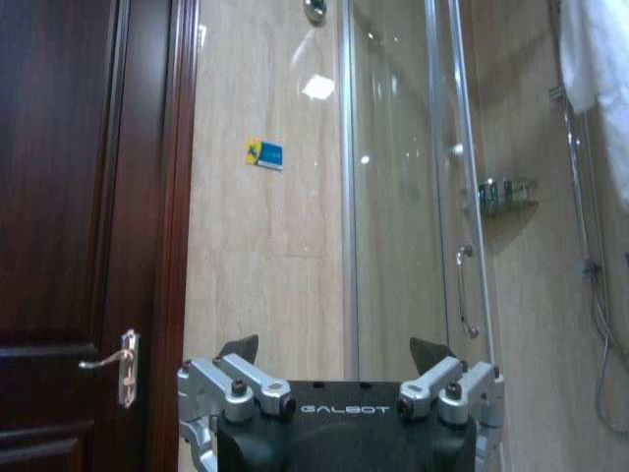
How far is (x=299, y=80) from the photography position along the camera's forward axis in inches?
44.24

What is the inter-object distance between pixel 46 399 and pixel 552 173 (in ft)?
5.93

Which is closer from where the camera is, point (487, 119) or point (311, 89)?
point (311, 89)

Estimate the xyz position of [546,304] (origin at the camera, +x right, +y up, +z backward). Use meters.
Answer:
(0.942, -0.213, -1.320)

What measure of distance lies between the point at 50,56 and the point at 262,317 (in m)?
0.78

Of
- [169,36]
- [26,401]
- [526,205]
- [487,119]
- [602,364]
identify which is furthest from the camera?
[487,119]

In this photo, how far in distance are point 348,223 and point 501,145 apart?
94.9cm

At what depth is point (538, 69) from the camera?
1.43 m

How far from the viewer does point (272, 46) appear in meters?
1.09

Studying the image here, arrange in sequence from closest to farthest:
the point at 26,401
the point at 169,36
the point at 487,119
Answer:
the point at 26,401, the point at 169,36, the point at 487,119

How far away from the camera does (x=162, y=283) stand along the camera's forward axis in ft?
2.68

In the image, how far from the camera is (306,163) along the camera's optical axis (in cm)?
108.9

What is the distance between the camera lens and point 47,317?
2.555 ft

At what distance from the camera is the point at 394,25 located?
1106mm

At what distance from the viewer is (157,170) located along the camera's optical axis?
0.94 metres

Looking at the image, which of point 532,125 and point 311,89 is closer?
point 311,89

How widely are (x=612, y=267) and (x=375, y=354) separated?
3.018 ft

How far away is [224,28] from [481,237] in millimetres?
885

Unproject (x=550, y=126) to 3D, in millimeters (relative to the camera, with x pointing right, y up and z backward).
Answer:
(988, 352, -1365)

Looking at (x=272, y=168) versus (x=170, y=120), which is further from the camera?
(x=272, y=168)

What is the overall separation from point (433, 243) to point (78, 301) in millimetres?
918

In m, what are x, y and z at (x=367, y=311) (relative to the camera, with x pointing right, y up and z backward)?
(0.152, -0.182, -1.036)

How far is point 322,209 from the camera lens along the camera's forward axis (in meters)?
1.09
